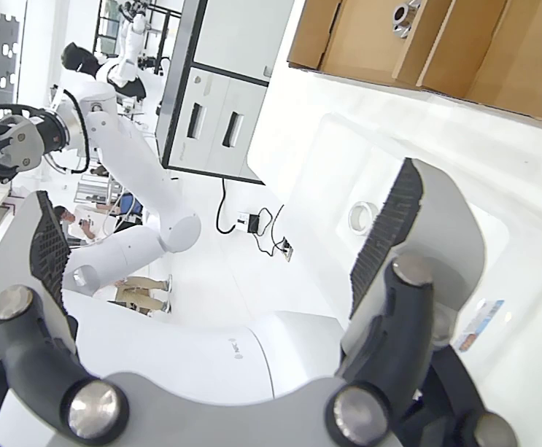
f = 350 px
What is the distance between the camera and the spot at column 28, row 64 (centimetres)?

496.4 centimetres.

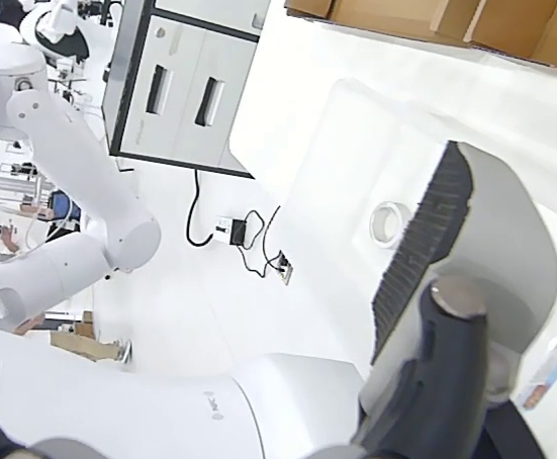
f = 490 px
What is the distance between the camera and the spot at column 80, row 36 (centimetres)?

201.1 centimetres.

